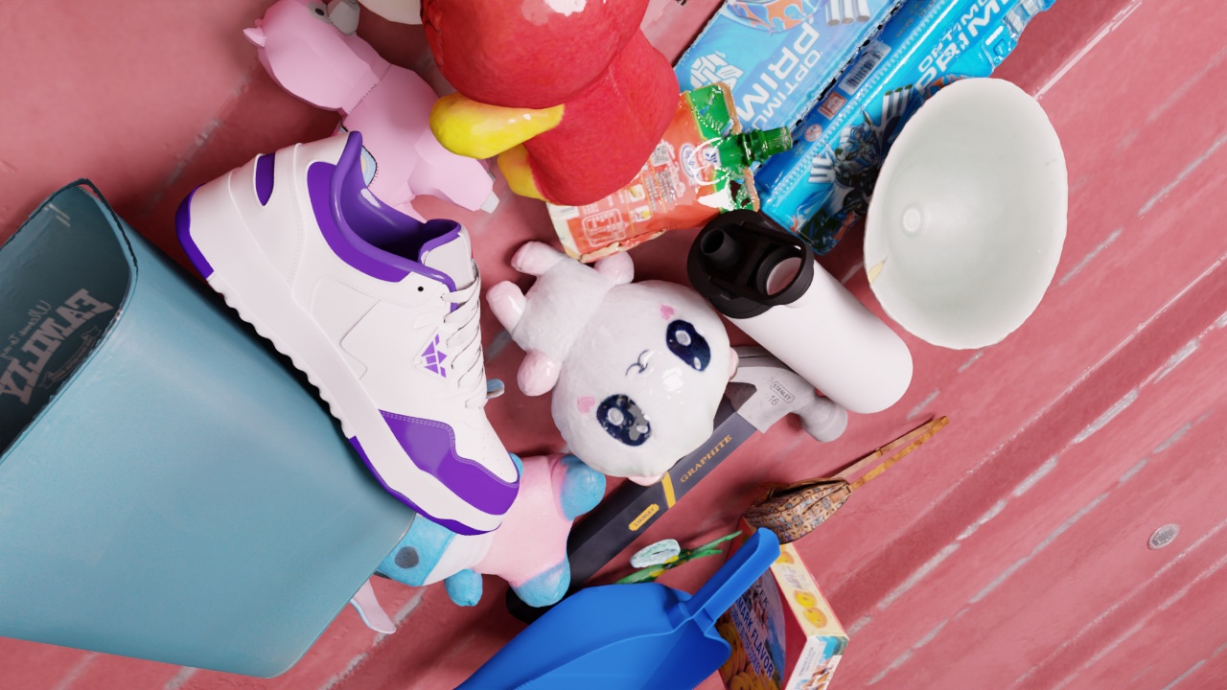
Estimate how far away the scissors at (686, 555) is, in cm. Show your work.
Opposite edges: (614, 583), (739, 530)
Physical size across the line of sight ≈ 11.3 cm
Apparent size = sqrt((739 - 614)^2 + (583 - 530)^2) = 136 px
Focal length ≈ 880 px
Distance from the camera = focal length * physical size / apparent size = 880 * 11.3 / 136 = 73.1 cm
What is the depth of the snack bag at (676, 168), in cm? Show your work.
Opposite edges: (546, 207), (789, 131)
Physical size across the line of sight ≈ 15.8 cm
Apparent size = sqrt((789 - 546)^2 + (207 - 131)^2) = 255 px
Distance from the camera = focal length * physical size / apparent size = 880 * 15.8 / 255 = 54.5 cm
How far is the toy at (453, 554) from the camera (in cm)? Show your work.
Opposite edges: (371, 628), (604, 476)
Physical size across the line of sight ≈ 20.0 cm
Apparent size = sqrt((604 - 371)^2 + (628 - 476)^2) = 278 px
Distance from the camera = focal length * physical size / apparent size = 880 * 20.0 / 278 = 63.3 cm
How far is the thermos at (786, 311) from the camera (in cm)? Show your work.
Opposite edges: (703, 230), (905, 393)
Physical size across the line of sight ≈ 17.4 cm
Apparent size = sqrt((905 - 703)^2 + (393 - 230)^2) = 260 px
Distance from the camera = focal length * physical size / apparent size = 880 * 17.4 / 260 = 58.9 cm
